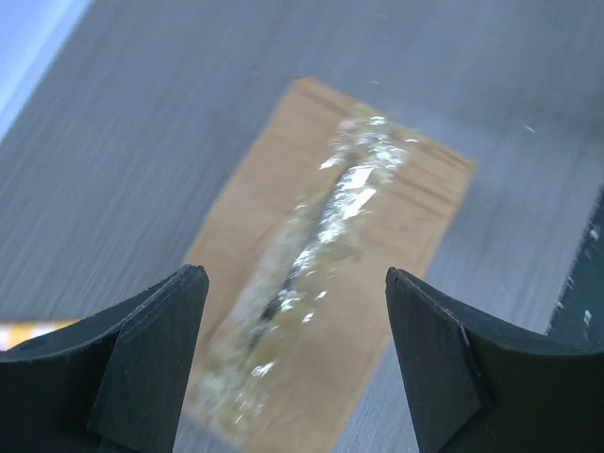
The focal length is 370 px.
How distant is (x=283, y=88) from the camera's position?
18.52 inches

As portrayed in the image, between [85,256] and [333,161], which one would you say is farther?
[85,256]

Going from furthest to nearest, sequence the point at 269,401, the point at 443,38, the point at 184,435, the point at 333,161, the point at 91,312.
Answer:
the point at 443,38 → the point at 91,312 → the point at 184,435 → the point at 333,161 → the point at 269,401

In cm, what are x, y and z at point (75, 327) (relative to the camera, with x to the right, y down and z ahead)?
(-5.3, 2.3, 8.6)

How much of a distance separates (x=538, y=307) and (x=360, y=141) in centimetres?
29.7

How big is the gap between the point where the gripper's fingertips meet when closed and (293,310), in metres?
0.106

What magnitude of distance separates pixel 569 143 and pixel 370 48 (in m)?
0.267

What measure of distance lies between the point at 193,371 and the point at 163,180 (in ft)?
0.926

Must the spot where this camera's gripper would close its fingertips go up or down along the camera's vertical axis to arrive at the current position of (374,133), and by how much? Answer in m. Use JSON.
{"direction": "up", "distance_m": 0.087}

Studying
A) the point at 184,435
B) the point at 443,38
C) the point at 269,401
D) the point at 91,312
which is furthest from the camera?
the point at 443,38

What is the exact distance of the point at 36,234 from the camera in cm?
45.7

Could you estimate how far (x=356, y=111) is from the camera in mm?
272

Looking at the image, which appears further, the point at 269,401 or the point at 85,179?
the point at 85,179

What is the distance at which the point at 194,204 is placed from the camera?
17.73 inches

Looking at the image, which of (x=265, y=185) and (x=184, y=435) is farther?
(x=184, y=435)

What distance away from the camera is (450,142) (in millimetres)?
444

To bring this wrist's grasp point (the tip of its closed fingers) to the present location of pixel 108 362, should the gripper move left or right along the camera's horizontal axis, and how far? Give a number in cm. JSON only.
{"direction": "left", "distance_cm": 3.6}

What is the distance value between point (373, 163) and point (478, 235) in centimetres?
22.5

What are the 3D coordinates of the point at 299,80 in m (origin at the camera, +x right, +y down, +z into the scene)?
(-0.003, -0.112, 0.280)

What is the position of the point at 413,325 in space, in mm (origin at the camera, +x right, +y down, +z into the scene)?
(34, 30, 115)

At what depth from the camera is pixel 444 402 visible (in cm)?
9.1

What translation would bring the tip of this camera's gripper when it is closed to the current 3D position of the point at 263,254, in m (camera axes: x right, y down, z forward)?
(-0.024, 0.000, 0.108)

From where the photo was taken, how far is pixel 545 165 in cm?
43.1

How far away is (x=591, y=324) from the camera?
396mm

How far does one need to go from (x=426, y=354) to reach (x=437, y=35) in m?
0.483

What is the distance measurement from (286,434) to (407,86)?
0.408 meters

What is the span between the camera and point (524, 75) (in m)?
0.453
